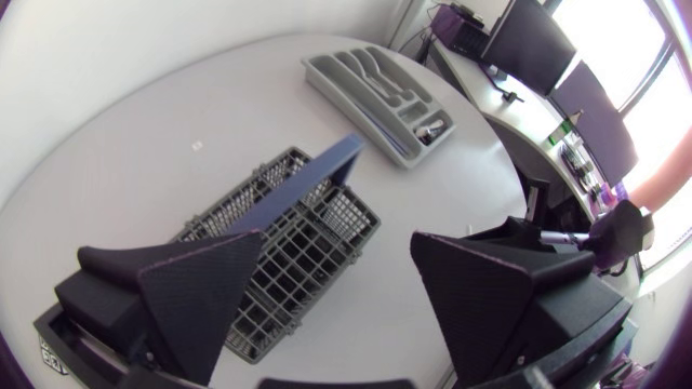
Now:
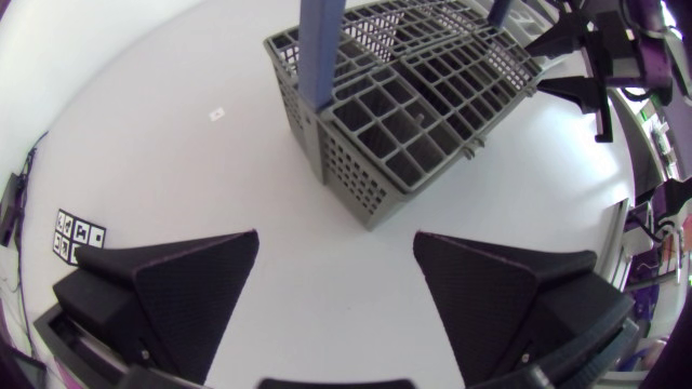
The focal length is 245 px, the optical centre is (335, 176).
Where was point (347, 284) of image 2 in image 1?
[245, 378]
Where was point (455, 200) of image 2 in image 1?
[311, 317]
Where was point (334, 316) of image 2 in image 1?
out of view
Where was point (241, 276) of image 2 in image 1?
on the gripper
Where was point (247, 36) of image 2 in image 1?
[142, 170]
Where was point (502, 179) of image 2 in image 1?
[354, 293]
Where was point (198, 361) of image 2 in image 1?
on the gripper
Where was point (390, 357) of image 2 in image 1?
out of view
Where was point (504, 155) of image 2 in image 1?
[357, 270]
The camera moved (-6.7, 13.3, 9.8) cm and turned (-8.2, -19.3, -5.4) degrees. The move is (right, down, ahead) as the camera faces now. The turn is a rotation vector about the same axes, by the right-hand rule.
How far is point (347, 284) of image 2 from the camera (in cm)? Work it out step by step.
Match in image 1: (245, 378)
Lens distortion: too large to triangulate
Depth by eye ~ 20.3 cm
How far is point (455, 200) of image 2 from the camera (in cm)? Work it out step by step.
Match in image 1: (311, 317)
Lens distortion: too large to triangulate
Depth by eye ~ 23.4 cm
